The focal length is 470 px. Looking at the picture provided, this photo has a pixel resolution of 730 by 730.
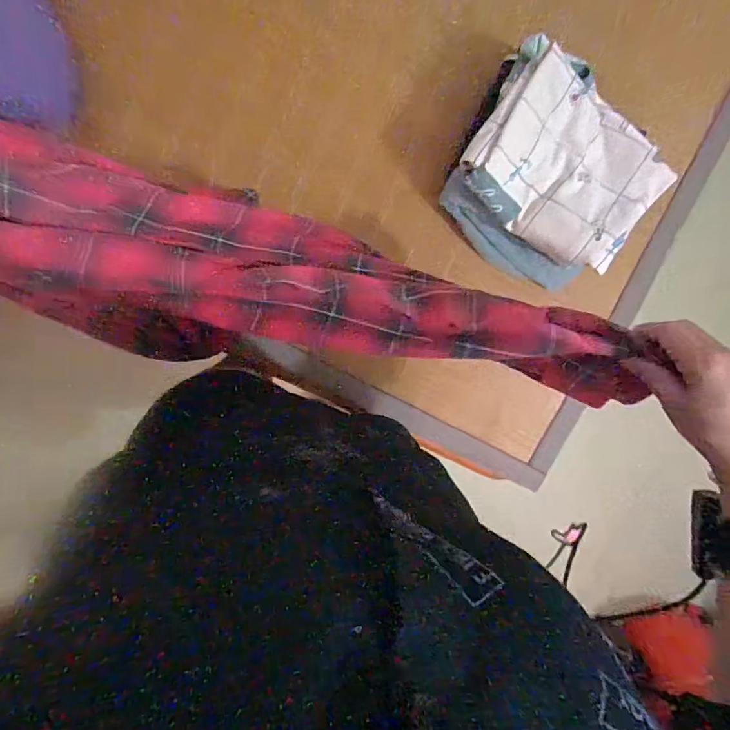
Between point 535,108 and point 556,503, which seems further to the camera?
point 556,503

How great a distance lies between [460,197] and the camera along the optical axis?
681 mm

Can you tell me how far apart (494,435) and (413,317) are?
42.2 cm

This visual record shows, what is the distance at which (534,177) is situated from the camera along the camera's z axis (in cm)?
60.4

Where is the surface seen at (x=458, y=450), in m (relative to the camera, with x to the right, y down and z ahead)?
(0.164, 0.149, 0.824)

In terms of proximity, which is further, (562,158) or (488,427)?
(488,427)

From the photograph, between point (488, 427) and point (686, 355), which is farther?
point (488, 427)

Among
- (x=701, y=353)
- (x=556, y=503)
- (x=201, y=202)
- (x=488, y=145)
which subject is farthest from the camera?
(x=556, y=503)

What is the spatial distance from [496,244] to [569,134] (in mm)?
173

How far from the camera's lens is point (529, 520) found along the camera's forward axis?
0.777 m

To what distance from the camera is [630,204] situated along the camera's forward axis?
61.2 cm

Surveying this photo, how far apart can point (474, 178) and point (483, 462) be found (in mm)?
458

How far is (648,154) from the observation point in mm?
618

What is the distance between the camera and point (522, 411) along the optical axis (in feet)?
2.522

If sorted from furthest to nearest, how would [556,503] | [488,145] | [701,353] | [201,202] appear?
[556,503], [488,145], [201,202], [701,353]

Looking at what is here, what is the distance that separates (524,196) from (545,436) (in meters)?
0.370

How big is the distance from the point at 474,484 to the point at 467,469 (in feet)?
0.091

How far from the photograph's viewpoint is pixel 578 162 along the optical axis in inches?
24.20

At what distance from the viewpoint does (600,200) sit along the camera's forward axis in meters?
0.607

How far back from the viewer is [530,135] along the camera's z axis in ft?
1.918

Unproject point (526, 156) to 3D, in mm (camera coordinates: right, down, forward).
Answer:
(201, -260, 588)

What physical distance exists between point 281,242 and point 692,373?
0.363 meters

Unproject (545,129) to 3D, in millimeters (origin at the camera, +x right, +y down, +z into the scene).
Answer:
(227, -296, 594)
